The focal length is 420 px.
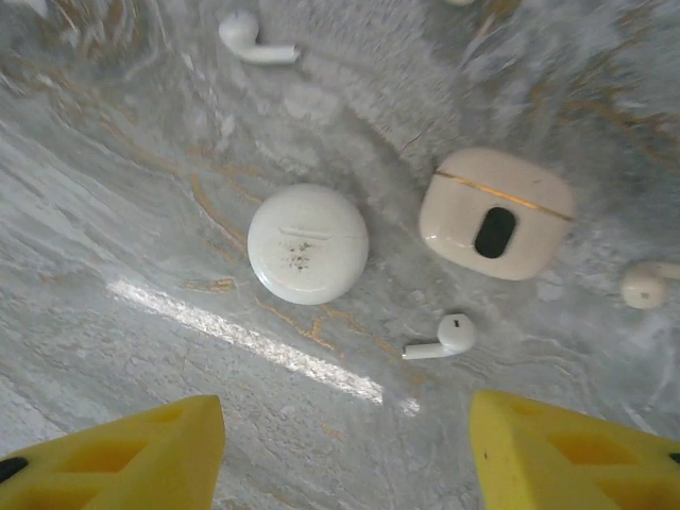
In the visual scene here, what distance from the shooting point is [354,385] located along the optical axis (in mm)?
191

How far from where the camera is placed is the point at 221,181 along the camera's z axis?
0.181m

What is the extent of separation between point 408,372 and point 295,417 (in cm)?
5.8

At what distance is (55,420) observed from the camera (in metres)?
0.214

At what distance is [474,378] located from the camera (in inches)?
7.26

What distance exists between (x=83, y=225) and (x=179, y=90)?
7.8cm

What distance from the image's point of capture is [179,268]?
19.1 cm

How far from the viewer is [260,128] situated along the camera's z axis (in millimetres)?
175

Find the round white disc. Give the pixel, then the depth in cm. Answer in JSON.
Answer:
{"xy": [308, 244], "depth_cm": 16.2}

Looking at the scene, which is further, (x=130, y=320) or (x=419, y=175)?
(x=130, y=320)

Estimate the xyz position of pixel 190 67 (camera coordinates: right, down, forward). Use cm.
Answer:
(-6.4, -7.9, 17.4)

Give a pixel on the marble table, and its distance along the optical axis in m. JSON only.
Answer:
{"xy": [106, 159], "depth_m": 0.185}

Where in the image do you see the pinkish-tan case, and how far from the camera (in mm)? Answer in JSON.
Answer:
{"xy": [496, 213], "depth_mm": 149}

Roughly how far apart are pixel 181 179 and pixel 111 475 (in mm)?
144

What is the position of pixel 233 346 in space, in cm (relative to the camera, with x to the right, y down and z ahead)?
(-5.1, 4.3, 19.5)

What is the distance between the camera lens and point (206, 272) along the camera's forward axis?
0.622 feet

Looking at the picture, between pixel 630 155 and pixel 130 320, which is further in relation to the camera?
pixel 130 320

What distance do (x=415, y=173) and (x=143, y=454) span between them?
0.455ft

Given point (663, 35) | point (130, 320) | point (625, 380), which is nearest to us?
point (663, 35)

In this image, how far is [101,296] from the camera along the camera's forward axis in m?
0.198
